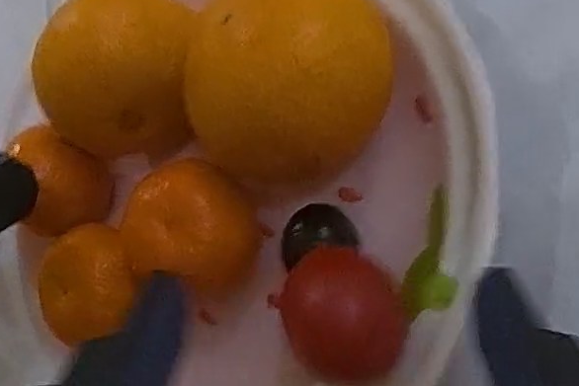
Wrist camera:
[request] The red cherry tomato width?
[reply] 3.4 cm
